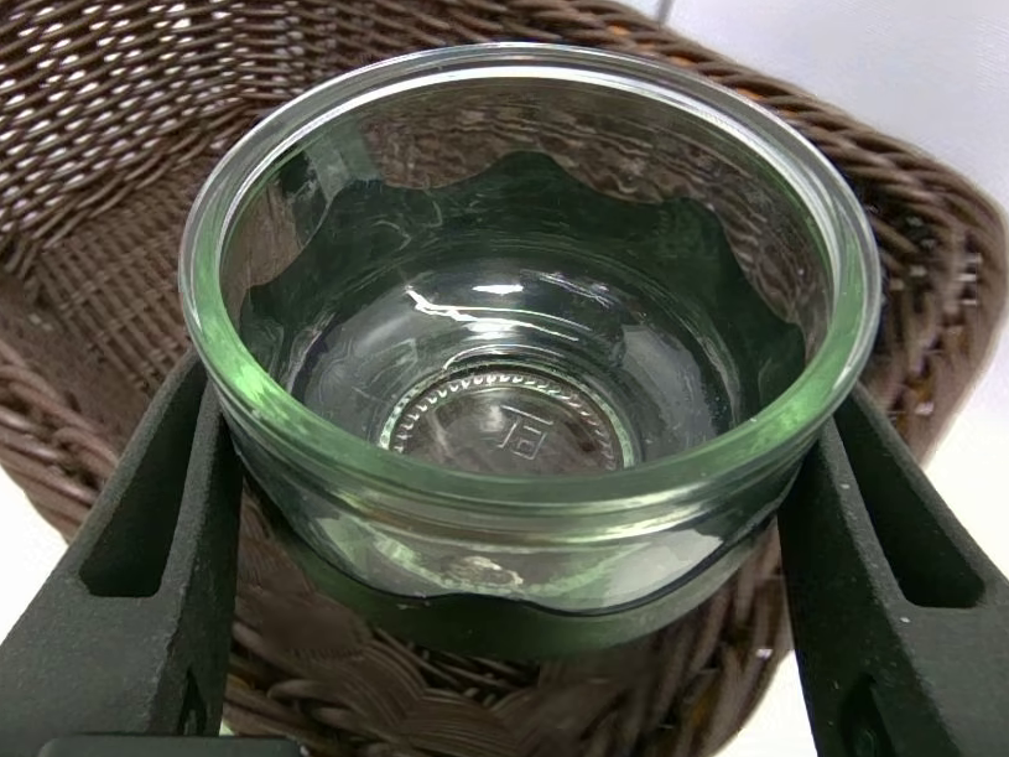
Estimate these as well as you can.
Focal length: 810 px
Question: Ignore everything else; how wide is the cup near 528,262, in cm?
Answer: 7.8cm

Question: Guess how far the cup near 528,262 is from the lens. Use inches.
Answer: 5.4in

